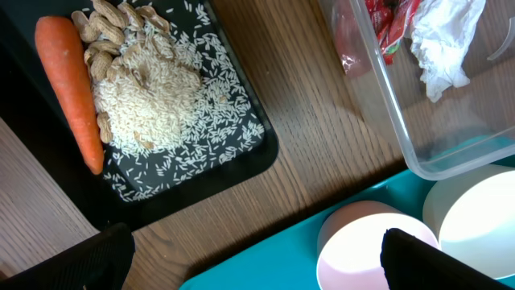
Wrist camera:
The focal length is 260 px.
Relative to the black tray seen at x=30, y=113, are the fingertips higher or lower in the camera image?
lower
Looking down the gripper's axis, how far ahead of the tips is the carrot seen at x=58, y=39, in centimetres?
14
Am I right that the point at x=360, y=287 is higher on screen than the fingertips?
no
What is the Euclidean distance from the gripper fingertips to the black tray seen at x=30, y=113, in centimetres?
24
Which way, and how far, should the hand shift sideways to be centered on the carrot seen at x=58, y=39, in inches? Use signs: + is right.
-6
